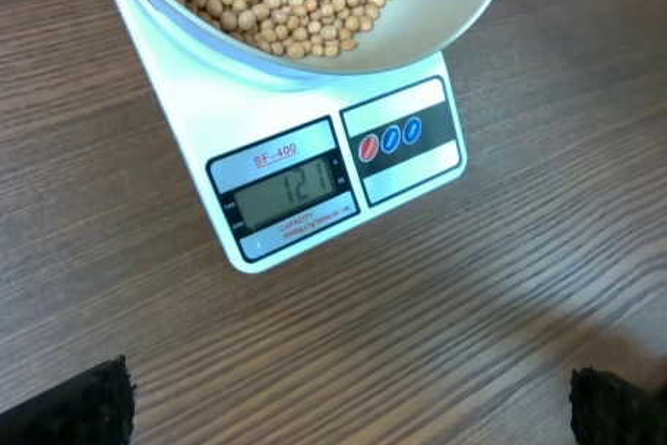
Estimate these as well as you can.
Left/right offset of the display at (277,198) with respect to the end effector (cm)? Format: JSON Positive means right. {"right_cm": -4.4}
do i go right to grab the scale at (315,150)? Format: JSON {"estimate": false}
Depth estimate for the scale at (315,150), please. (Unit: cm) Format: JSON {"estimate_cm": 24.4}
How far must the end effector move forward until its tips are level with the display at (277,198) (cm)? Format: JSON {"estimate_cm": 15.0}
